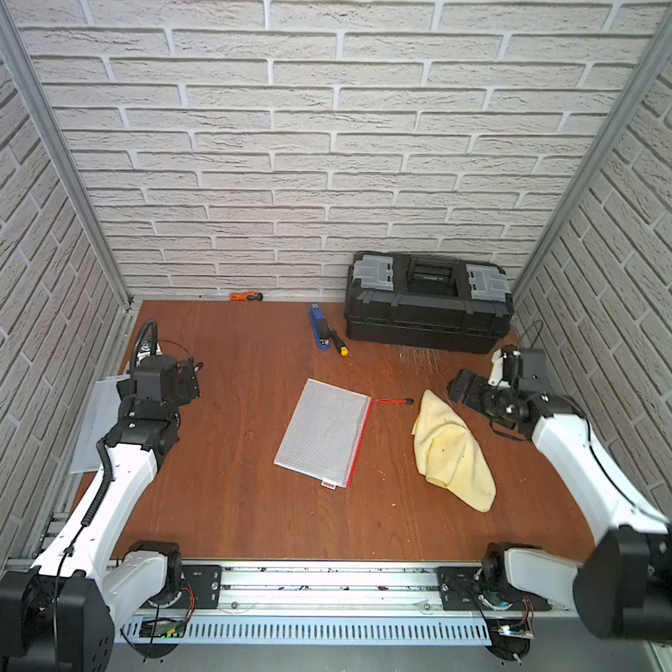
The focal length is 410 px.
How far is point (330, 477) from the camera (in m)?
0.888
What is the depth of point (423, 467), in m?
0.894
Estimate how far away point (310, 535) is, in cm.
81.9
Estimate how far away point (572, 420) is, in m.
0.563
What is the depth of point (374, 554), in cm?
79.9
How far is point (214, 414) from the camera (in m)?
0.986
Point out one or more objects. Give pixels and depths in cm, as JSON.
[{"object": "blue tool", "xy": [322, 332], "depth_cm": 108.9}, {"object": "black yellow screwdriver", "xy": [338, 342], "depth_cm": 111.4}, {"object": "black plastic toolbox", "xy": [421, 304], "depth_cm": 99.6}]
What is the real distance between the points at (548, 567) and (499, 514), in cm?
30.9
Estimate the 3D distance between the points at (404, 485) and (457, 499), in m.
0.112
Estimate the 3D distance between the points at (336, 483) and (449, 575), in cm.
27.0
